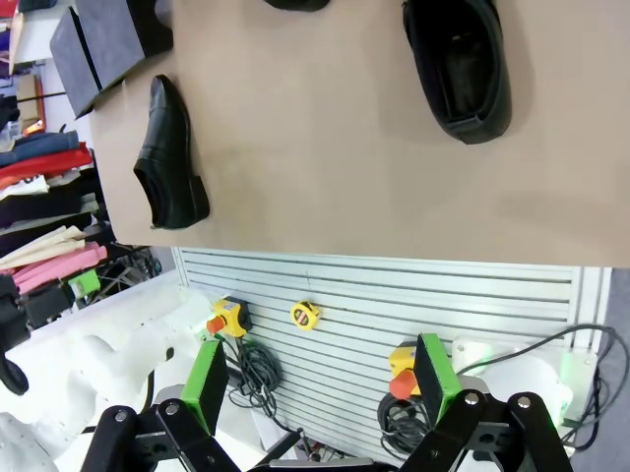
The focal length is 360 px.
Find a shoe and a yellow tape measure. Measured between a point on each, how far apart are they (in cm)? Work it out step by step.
Shoe: pixel (175, 192), depth ≈ 54.2 cm
Yellow tape measure: pixel (305, 315), depth ≈ 72.2 cm
Gap in the image plane ≈ 30.6 cm
Depth gap = 72.2 - 54.2 = 18.0 cm
Total distance = √(gap in the image plane² + depth gap²) = √(30.6² + 18.0²) = 35.5 cm
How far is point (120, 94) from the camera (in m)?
0.691
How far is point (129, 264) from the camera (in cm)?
308.6
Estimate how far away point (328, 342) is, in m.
0.739
